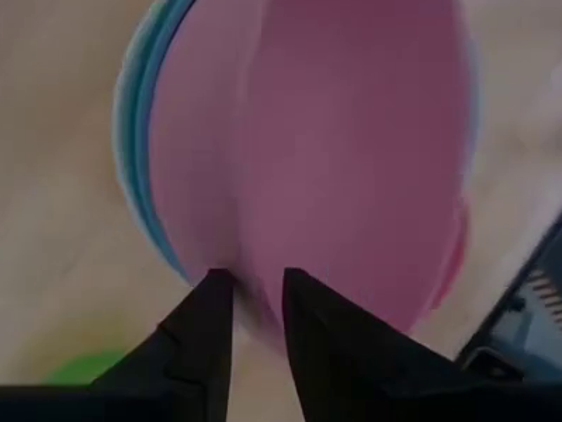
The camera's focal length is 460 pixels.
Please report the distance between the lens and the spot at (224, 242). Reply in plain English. It's roughly 114 mm from the lens.
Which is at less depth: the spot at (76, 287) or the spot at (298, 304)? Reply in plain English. That would be the spot at (298, 304).
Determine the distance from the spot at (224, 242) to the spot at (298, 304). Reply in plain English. 32 mm
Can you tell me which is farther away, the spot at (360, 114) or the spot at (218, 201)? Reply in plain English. The spot at (360, 114) is farther.
